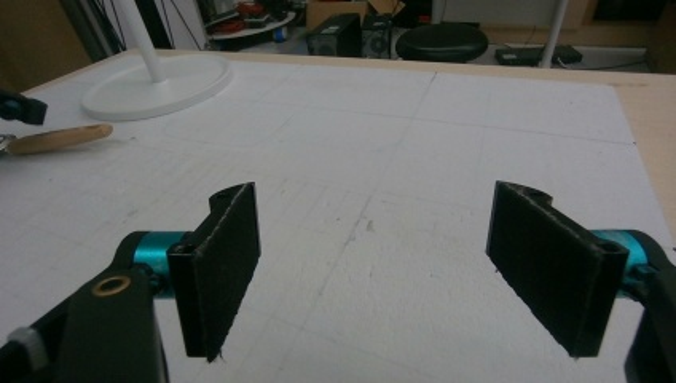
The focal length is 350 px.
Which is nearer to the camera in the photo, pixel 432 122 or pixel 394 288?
pixel 394 288

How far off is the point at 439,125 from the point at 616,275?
299mm

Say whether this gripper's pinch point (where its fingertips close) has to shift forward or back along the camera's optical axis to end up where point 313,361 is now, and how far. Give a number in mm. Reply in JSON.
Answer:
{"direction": "forward", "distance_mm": 66}

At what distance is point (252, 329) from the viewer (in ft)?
0.64

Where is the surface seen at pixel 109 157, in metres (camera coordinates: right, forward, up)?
(-0.242, 0.365, 0.037)

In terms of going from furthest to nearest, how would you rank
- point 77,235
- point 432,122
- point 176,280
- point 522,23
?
point 522,23
point 432,122
point 77,235
point 176,280

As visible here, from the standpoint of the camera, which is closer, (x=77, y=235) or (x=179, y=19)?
(x=77, y=235)

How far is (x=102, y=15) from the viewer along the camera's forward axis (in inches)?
47.99

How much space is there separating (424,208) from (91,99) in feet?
1.56

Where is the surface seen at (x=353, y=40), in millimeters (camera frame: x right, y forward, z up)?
(86, 1823, 800)

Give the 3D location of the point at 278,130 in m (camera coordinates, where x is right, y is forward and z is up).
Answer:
(-0.063, 0.374, 0.067)

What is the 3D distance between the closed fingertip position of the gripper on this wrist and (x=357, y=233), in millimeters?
133

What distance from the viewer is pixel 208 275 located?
0.230 ft

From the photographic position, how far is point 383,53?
5.833ft

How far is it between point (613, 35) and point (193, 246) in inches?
106.96

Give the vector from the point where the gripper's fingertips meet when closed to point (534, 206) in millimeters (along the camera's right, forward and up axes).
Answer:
(38, -31, 5)

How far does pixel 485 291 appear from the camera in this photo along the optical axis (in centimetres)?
19.9

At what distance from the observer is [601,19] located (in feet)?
6.58

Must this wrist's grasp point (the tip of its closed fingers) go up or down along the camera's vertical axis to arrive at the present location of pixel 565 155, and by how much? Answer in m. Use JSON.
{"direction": "up", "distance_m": 0.039}

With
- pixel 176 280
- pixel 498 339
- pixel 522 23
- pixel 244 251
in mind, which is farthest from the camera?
pixel 522 23

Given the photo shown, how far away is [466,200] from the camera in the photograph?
0.26 meters

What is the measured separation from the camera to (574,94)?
36.7 centimetres

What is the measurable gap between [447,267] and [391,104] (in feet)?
0.76

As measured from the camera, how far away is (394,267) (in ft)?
0.72

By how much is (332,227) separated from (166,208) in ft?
0.47

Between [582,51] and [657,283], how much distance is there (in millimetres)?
2575

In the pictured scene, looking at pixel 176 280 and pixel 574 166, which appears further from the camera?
pixel 574 166
